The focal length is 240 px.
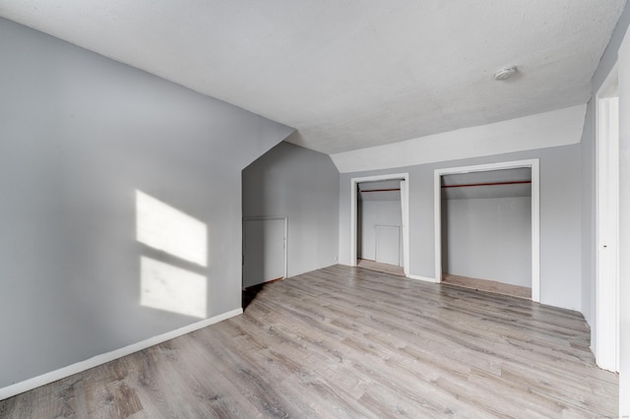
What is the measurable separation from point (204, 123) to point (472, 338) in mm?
3422

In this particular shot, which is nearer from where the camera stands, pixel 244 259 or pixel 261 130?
pixel 261 130

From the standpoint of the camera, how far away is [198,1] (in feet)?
4.53

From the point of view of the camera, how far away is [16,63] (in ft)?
5.28

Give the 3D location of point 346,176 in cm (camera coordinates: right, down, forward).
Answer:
(67, -72, 523)

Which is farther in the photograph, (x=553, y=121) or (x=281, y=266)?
(x=281, y=266)

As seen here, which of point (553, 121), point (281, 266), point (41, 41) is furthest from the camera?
point (281, 266)

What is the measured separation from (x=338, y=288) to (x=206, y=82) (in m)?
3.15

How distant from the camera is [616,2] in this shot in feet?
4.42

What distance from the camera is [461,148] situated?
360 centimetres

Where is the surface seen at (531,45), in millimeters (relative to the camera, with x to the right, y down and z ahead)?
(1541, -1169, 1717)

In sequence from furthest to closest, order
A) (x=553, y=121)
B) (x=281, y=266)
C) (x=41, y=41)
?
(x=281, y=266), (x=553, y=121), (x=41, y=41)

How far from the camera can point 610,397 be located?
156cm

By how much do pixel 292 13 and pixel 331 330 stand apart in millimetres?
2624

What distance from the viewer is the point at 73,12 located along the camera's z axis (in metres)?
1.50

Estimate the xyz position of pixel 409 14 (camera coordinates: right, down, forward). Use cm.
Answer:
(57, -118, 145)

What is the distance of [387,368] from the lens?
73.5 inches

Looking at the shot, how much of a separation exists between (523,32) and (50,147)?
336cm

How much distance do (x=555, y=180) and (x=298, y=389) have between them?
12.4ft

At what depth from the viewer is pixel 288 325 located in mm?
2564

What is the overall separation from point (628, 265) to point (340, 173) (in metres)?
4.43

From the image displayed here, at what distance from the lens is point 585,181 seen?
2512 millimetres

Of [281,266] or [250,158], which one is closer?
[250,158]
